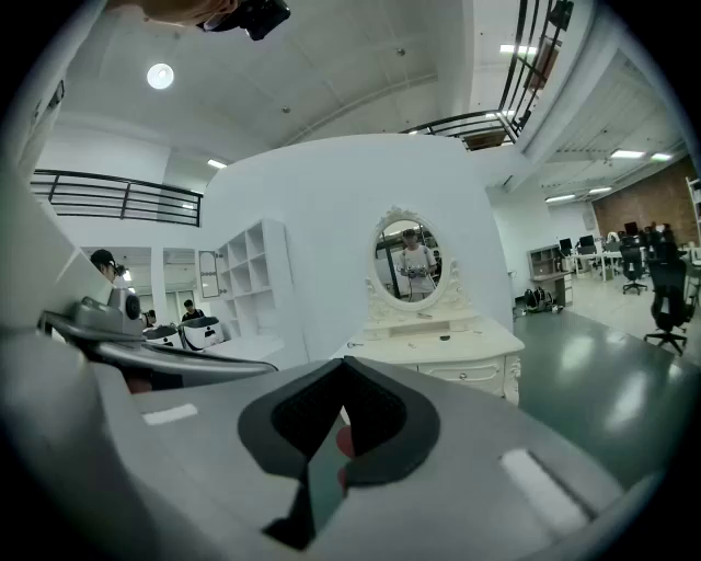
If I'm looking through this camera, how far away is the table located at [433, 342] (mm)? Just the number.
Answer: 796
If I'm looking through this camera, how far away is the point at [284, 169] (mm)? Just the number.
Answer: 1554
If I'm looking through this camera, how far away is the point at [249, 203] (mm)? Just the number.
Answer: 1826
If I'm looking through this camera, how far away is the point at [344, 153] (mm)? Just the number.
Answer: 1242
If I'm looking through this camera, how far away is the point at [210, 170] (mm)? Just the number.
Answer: 3425
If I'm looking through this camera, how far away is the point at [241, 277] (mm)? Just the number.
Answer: 1659
